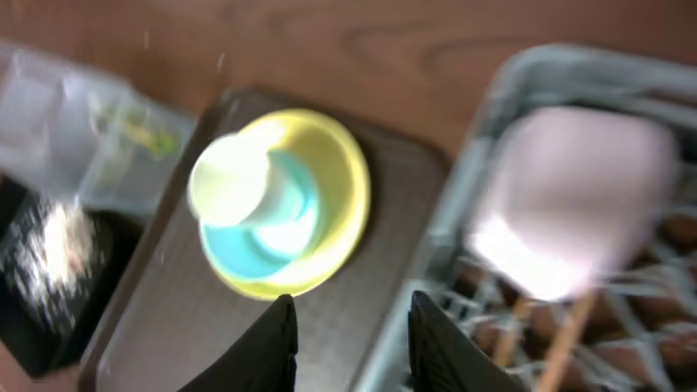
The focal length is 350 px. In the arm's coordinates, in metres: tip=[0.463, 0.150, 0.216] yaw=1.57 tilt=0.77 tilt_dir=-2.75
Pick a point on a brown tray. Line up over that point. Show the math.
Brown tray: pixel (175, 319)
Spot straight below the gripper: (436, 302)
Gap right in the picture ≈ -0.278 m
Gap up in the picture ≈ -0.024 m
Picture right, in the arm's axes = (cos(yaw), sin(yaw)) = (cos(1.57), sin(1.57)) = (0.001, 1.000)
Picture up, in the arm's axes = (-sin(yaw), cos(yaw)) = (-1.000, 0.001)
Move = gap right × picture right + gap up × picture up = -0.278 × (0.001, 1.000) + (-0.024) × (-1.000, 0.001) = (0.024, -0.278) m
Target = tip + move = (0.463, 0.150) + (0.024, -0.278) = (0.487, -0.128) m
Length of the move = √(0.024² + (-0.278)²) = 0.279 m
Lined up before moving (within 0.02 m)? 0.279 ≥ 0.02, so no
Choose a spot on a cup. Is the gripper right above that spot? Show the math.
Cup: pixel (245, 192)
Spot straight below the gripper: (436, 302)
Gap right in the picture ≈ -0.132 m
Gap up in the picture ≈ 0.083 m
Picture right, in the arm's axes = (cos(yaw), sin(yaw)) = (cos(1.57), sin(1.57)) = (0.001, 1.000)
Picture up, in the arm's axes = (-sin(yaw), cos(yaw)) = (-1.000, 0.001)
Move = gap right × picture right + gap up × picture up = -0.132 × (0.001, 1.000) + 0.083 × (-1.000, 0.001) = (-0.083, -0.132) m
Target = tip + move = (0.463, 0.150) + (-0.083, -0.132) = (0.380, 0.018) m
Length of the move = √((-0.083)² + (-0.132)²) = 0.156 m
Lined up (within 0.02 m)? 0.156 ≥ 0.02, so no
